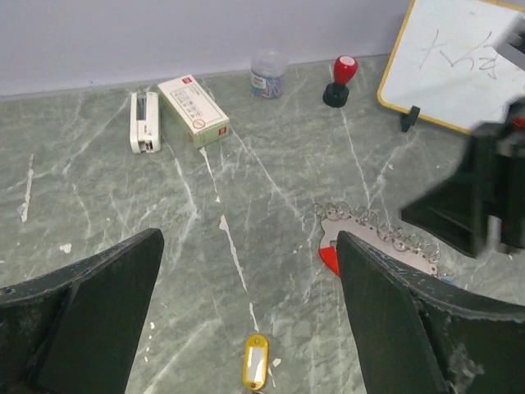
the depth move for the small jar to reach the yellow key, relative to the camera, is closer
Looking at the image, the yellow key is positioned relative to the small jar in this vertical direction: down.
